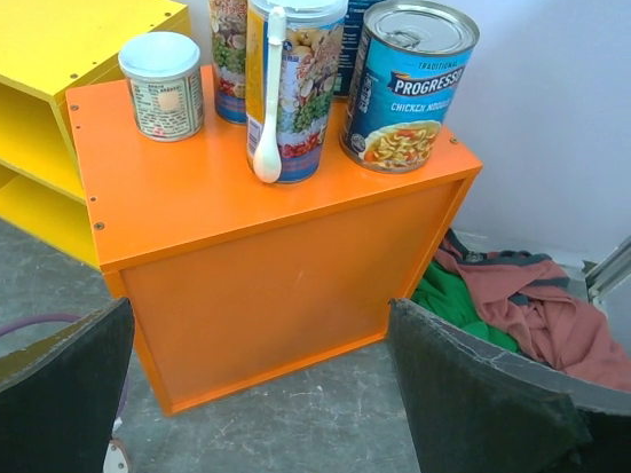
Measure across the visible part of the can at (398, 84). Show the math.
Real size ≈ 7.9 cm
Endpoints: (354, 76), (454, 96)
Size in the image = √((454 - 354)² + (96 - 76)²) = 102 px
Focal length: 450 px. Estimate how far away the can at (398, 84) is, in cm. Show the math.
Distance = focal length · real size / size in the image = 450 · 7.9 / 102 = 34.9 cm
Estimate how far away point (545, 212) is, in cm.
72.6
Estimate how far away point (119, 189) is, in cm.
37.1
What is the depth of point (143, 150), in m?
0.401
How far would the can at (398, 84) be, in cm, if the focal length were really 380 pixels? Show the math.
Distance = focal length · real size / size in the image = 380 · 7.9 / 102 = 29.4 cm
